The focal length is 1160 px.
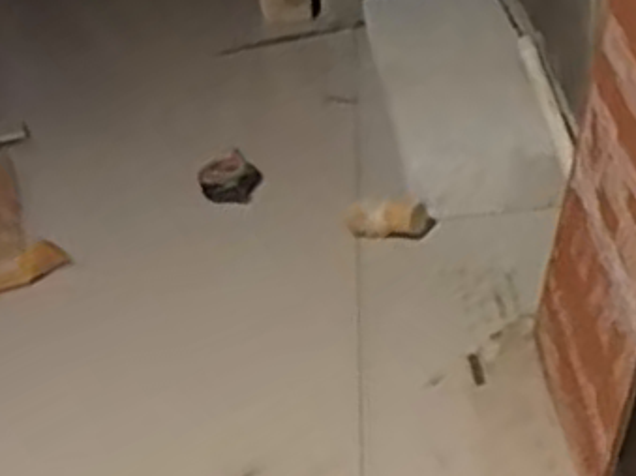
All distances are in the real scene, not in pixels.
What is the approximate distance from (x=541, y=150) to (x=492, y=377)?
37.6cm

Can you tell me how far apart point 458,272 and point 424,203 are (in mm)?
115

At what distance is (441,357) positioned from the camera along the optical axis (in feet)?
3.71

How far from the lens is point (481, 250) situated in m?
1.33

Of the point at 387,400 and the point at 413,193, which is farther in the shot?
the point at 413,193

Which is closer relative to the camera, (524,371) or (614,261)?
(614,261)

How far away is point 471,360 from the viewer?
1.12m

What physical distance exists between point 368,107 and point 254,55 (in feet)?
1.40

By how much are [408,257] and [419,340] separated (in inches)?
6.79

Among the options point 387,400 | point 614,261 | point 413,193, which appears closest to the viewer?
point 614,261

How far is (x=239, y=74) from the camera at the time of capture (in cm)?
202.2

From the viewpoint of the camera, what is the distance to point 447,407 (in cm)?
106.4

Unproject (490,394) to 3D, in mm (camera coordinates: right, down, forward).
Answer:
(160, 144, 1075)

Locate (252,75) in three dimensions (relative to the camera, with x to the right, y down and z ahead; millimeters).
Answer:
(-112, -280, 2007)

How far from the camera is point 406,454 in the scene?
3.345 ft

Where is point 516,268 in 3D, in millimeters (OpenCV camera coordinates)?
(225, 35, 1305)

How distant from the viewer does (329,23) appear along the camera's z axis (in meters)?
2.00

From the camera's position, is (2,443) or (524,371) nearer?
(524,371)

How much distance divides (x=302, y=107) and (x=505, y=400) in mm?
885

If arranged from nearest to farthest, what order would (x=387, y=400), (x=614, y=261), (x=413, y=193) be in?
(x=614, y=261), (x=387, y=400), (x=413, y=193)

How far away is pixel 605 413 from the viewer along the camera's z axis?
929 mm

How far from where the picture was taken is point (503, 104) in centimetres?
144.3

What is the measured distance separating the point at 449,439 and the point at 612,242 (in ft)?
0.76
